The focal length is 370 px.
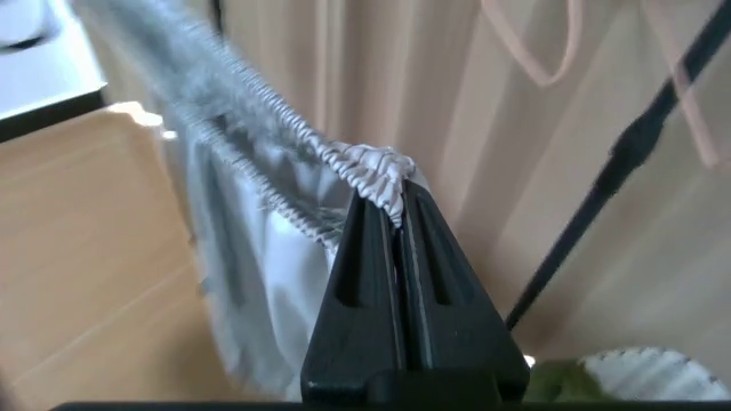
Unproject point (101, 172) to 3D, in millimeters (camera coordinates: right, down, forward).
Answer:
(-971, -122, 1354)

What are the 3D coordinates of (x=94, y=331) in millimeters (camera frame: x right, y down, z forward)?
(-713, 336, 966)

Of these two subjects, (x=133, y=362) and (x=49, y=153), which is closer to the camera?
(x=133, y=362)

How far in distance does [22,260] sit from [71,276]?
177 millimetres

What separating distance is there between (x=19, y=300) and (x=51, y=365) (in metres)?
0.252

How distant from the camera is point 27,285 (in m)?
1.045

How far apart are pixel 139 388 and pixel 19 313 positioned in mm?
435

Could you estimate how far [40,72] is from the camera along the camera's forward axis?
1.546 metres

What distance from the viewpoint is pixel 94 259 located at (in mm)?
1109

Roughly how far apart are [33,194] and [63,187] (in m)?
0.091

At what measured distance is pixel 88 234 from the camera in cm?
116.7

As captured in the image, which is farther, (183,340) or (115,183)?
(115,183)

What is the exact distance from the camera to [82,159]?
140.0 centimetres

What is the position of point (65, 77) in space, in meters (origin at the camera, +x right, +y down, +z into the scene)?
(-1.323, -0.574, 1.618)

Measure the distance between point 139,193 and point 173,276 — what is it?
411 mm

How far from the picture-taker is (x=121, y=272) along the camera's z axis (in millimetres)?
1084

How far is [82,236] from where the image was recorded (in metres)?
1.164

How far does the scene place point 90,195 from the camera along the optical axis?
1.277 metres

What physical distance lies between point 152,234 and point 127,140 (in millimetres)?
560

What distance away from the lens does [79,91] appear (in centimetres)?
168.4
